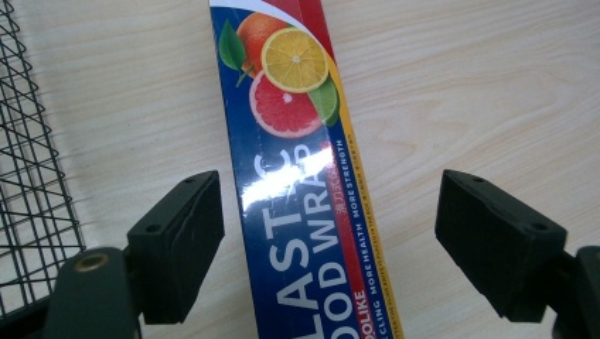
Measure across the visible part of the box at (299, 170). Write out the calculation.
Actual size ≈ 4.9 cm
Opposite edges: (235, 180), (360, 161)
Size in the image = √((360 − 235)² + (180 − 161)²) = 126 px
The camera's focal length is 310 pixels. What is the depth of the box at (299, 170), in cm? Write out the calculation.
Distance from the camera = focal length × actual size / size in the image = 310 × 4.9 / 126 = 12.1 cm
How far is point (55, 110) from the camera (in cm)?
16.4
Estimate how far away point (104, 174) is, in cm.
15.9
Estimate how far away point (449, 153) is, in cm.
19.1
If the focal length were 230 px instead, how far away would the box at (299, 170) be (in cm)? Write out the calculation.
Distance from the camera = focal length × actual size / size in the image = 230 × 4.9 / 126 = 8.9 cm
